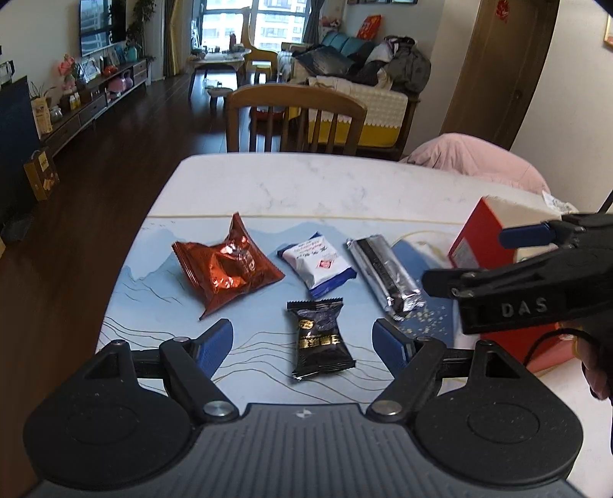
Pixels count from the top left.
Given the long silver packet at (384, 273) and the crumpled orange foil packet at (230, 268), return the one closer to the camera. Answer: the crumpled orange foil packet
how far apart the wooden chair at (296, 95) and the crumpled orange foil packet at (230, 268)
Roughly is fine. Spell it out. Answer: seventy-four centimetres
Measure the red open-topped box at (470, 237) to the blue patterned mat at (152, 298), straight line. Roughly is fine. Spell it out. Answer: thirty-nine centimetres
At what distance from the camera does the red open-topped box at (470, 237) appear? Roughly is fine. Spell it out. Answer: thirty-three centimetres
